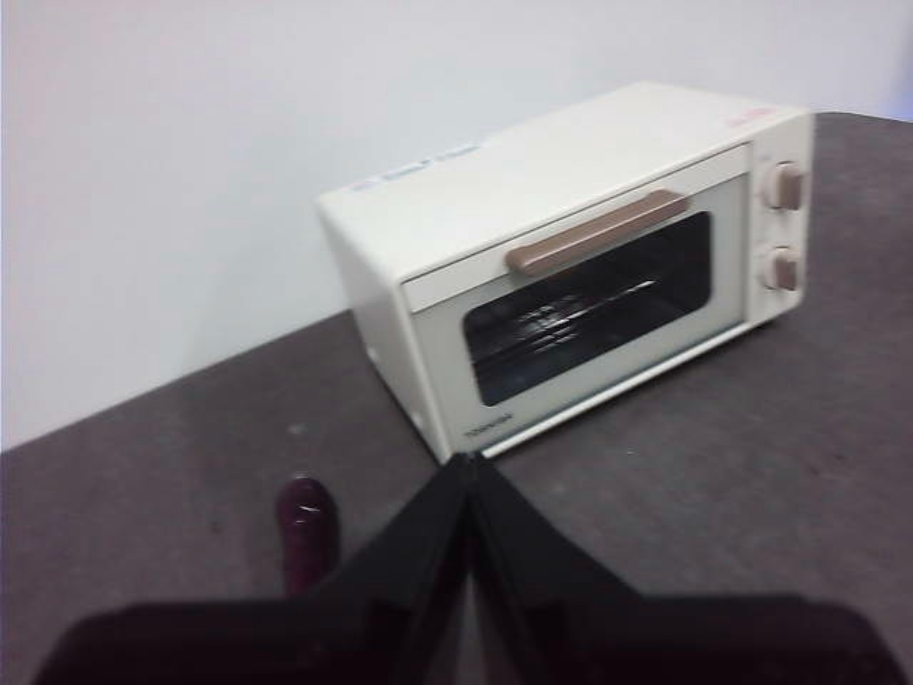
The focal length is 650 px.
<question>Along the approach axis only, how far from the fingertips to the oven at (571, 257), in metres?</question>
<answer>0.315 m.</answer>
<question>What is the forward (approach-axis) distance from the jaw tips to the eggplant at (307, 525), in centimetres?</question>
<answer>30.7 cm.</answer>
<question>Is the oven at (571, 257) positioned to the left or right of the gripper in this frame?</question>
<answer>Right.</answer>
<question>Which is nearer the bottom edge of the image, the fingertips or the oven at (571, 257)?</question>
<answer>The fingertips.</answer>
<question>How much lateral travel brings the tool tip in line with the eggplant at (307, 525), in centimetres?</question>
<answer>12.2 cm to the left.</answer>
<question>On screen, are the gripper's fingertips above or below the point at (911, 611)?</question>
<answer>Above.</answer>
